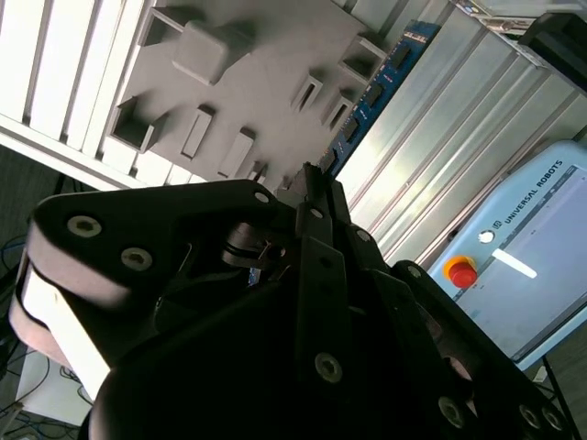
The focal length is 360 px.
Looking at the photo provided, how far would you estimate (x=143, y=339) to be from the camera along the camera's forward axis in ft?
0.23

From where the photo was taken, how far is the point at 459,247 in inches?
16.22

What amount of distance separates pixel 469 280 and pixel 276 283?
15.04 inches

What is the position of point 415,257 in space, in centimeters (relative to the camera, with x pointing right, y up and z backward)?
(15.6, -5.0, -46.2)

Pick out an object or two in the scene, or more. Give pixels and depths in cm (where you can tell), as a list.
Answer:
- ram (371, 95)
- plate (249, 82): 35.5 cm

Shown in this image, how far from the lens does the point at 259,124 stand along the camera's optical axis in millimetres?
376

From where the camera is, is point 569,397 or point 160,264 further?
point 569,397

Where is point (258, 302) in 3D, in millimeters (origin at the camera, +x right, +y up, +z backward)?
(-8, -19, -81)

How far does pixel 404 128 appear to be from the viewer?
1.246 feet

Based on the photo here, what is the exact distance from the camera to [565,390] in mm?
1935

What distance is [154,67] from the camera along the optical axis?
349 millimetres

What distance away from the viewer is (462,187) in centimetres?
41.3

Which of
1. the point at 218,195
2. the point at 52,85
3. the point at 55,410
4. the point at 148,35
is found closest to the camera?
the point at 218,195

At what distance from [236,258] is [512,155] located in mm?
390

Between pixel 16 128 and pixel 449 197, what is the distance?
0.49 m

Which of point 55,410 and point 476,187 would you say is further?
point 55,410

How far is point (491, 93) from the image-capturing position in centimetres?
36.0

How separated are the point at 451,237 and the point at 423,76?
0.647 feet
